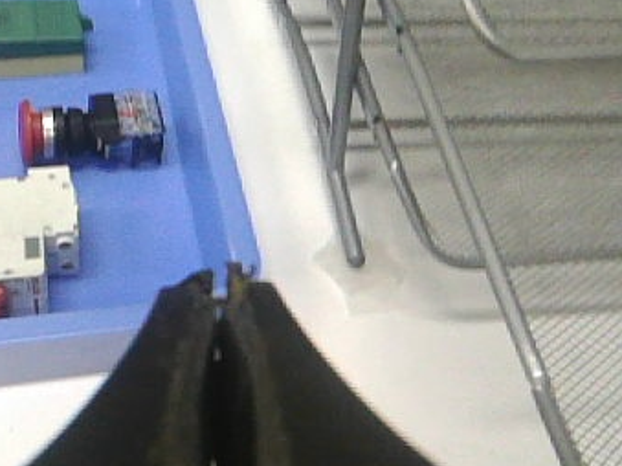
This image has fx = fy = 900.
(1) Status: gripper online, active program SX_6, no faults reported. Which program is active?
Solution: The active program is SX_6.
(2) distance the spot at (94, 125) and point (582, 334)
(in cm) No need to be exact. Return JSON.
Solution: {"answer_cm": 27}
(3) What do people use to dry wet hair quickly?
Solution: A hair dryer
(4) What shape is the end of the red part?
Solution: The end of the red part is rounded, like a mushroom cap.
(5) Which would the camera see as farther away: point (221, 411) or point (107, 276)? Return JSON.
Solution: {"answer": "point (107, 276)"}
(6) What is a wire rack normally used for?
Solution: Holding or storing things
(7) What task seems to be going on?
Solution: Sorting or picking electrical parts
